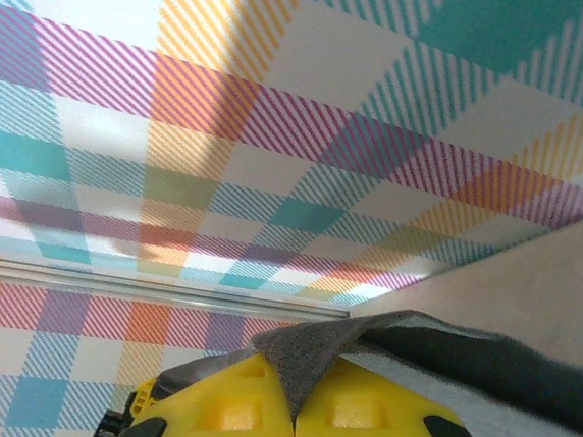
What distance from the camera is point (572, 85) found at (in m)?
0.323

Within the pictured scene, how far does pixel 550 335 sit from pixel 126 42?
568 mm

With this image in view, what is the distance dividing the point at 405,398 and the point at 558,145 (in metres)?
0.414

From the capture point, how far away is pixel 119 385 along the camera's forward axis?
819 mm

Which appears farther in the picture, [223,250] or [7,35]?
[223,250]

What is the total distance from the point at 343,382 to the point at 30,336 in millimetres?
925

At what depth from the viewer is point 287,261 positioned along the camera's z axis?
0.728 meters

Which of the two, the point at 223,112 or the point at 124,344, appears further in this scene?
the point at 124,344

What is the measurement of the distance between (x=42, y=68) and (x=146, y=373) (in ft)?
2.278

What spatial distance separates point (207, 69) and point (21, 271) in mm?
725

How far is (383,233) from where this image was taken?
1.960 feet

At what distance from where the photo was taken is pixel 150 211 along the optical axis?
57.2cm

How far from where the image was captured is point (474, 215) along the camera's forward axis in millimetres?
526

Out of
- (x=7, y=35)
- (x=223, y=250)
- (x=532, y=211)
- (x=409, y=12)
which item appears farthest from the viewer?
(x=223, y=250)

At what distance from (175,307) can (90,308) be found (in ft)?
0.591

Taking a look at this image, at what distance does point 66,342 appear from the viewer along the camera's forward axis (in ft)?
2.668

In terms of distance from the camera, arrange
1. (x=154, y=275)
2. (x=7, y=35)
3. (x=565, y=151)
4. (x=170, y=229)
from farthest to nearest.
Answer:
(x=154, y=275), (x=170, y=229), (x=565, y=151), (x=7, y=35)

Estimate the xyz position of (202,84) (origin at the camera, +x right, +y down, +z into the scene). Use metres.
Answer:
(-0.077, -0.116, 0.344)

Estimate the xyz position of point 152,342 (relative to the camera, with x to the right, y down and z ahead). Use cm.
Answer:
(-30.6, 27.4, 87.1)

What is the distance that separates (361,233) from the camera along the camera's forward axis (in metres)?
0.603

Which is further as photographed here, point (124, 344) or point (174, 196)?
point (124, 344)

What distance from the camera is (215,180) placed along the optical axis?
19.14 inches

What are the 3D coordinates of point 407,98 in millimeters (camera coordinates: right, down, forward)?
(100, -104, 348)
